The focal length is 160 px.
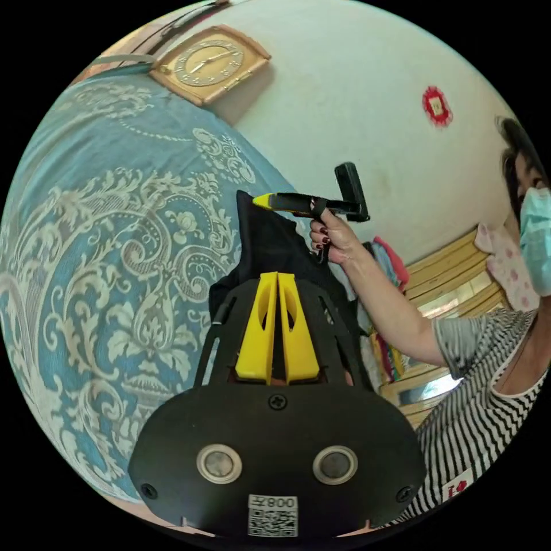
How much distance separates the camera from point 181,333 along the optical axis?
137mm

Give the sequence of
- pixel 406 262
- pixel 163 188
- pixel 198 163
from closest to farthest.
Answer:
pixel 163 188
pixel 198 163
pixel 406 262

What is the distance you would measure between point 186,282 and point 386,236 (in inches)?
55.91

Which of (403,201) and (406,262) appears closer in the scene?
(403,201)

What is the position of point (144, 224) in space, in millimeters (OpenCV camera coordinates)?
(-151, -65, 140)

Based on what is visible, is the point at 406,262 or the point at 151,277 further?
the point at 406,262

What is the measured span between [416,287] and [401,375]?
102.0 cm

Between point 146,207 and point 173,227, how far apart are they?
1.73 inches

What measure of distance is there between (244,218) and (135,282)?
0.685 ft

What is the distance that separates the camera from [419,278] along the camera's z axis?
1.290 m

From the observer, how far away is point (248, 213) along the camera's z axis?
293mm

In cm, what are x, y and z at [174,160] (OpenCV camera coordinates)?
(-18.4, -21.4, 20.5)

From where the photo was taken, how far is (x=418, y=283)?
129.2 centimetres

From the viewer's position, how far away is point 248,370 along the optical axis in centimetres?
6.1

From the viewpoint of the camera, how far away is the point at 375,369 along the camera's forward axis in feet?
2.287

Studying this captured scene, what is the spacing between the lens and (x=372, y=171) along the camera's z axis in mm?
694

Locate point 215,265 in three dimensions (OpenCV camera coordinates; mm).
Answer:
(-85, -22, 211)

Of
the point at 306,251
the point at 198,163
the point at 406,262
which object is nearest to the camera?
the point at 198,163

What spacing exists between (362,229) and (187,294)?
3.998 feet

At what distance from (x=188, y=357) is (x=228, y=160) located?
460 millimetres

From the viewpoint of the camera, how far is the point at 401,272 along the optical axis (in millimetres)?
840

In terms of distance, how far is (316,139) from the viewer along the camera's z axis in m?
0.571

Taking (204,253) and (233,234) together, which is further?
(233,234)
